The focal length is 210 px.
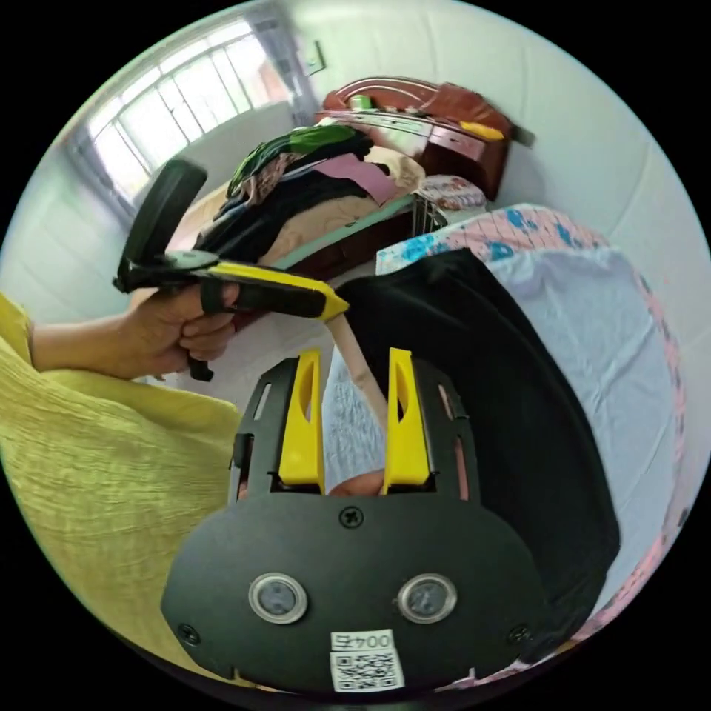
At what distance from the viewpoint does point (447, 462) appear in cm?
6.2

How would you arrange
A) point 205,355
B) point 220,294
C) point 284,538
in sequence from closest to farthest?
point 284,538
point 220,294
point 205,355

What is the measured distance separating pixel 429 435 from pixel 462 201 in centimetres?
90.6

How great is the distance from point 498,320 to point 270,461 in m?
0.233

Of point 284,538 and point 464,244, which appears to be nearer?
point 284,538

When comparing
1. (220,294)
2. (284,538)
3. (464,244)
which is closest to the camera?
(284,538)

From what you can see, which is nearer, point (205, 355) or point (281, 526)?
point (281, 526)

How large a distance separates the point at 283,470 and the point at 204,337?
13.8 centimetres

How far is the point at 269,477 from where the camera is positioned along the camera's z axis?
58 mm

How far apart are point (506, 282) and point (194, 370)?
1.241 ft

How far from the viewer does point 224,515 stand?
4.2 cm

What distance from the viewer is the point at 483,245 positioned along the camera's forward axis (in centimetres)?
25.9

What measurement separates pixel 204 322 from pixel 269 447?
12.1 centimetres

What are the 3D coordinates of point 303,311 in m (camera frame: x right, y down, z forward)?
(-0.035, -0.033, 0.137)

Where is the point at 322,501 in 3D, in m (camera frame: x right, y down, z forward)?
(-0.008, 0.038, 0.048)

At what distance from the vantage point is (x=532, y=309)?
0.212m

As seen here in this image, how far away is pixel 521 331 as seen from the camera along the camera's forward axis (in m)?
0.189

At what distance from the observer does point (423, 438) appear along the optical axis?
2.77 inches

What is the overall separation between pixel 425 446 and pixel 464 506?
2.6cm

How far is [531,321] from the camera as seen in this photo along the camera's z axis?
8.21 inches

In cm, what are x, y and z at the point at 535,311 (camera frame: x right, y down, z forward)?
(24.6, -6.5, 21.0)

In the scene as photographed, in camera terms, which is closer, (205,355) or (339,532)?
(339,532)

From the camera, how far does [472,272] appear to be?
0.202 m
